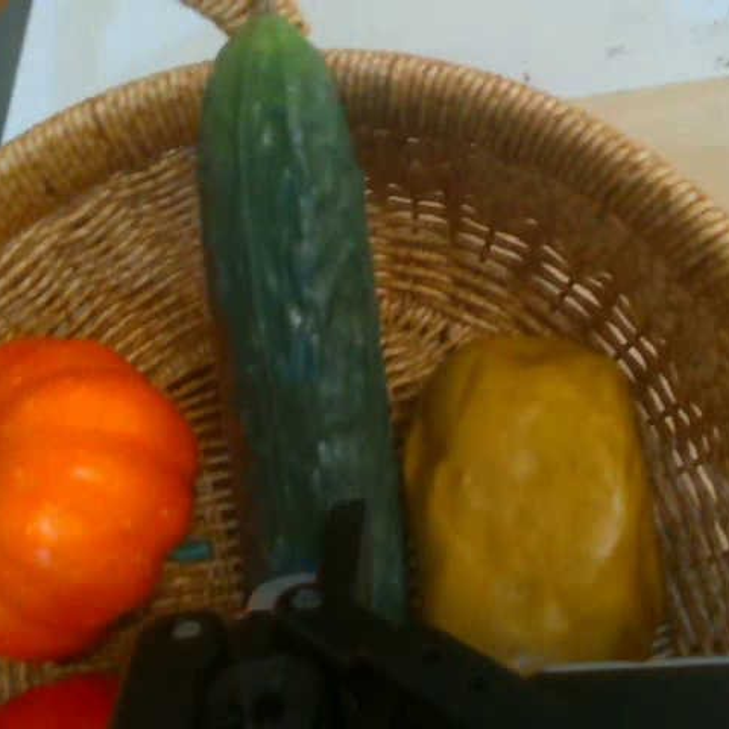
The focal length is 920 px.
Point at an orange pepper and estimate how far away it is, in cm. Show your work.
Position in the image: (40, 486)
Opposite edges: (55, 339), (55, 659)
Span in the image = 659 - 339 = 320 px
Actual span ≈ 7.8 cm
Distance = focal length · actual span / span in the image = 920 · 7.8 / 320 = 22.4 cm
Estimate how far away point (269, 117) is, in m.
0.19
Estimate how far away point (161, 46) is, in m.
0.34
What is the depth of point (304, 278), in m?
0.19
